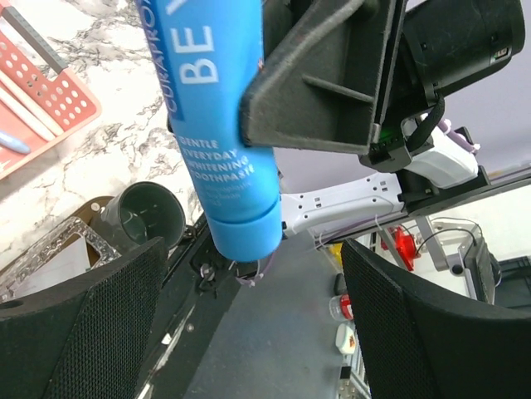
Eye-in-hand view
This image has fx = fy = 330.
lateral delta fingertips to the tray at (65, 99)
(in mm) Reply in plain English. -> Approximately 257 millimeters to the left.
How far does the blue tube at (205, 41) sit to either side of the jaws, in mm? Reply in plain English. -> Maybe 8 millimeters to the left.
How far must you still advance to be level with the tray at (65, 99), in mm? Reply in plain English. -> 292 millimeters along the approach axis.
